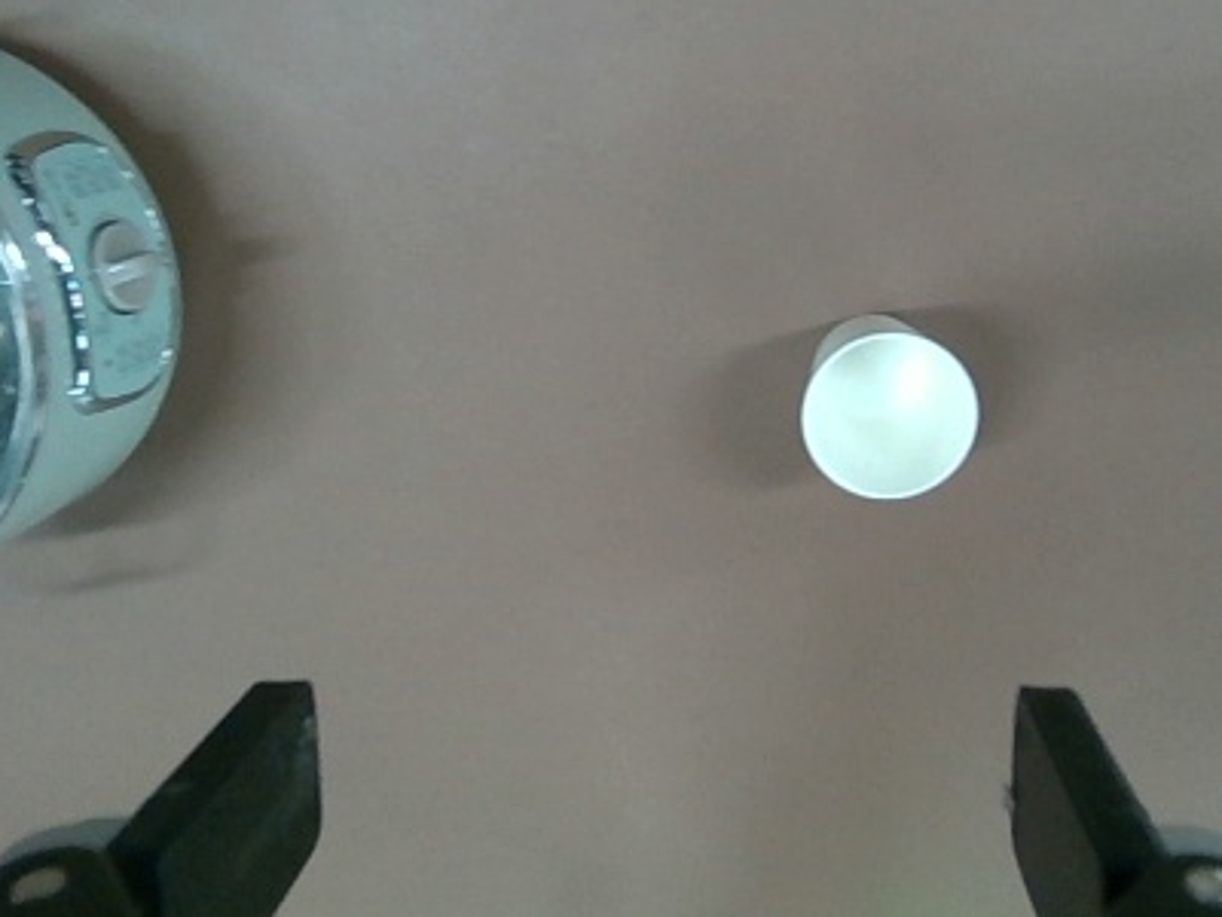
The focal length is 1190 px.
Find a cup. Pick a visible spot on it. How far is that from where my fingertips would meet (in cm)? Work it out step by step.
Where the fingertips would meet: pixel (665, 751), depth ≈ 16.4 cm
Cup: pixel (890, 414), depth ≈ 52.6 cm
Forward = object depth - fingertip depth = 52.6 - 16.4 = 36.2 cm
Right of the fingertips ≈ 7.7 cm
Down from the fingertips ≈ -1.3 cm
Total distance = √(forward² + right² + down²) = √(36.2² + 7.7² + (-1.3)²) = 37.0 cm
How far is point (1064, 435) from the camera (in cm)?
61.3
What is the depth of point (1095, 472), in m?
0.617
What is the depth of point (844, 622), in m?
0.636
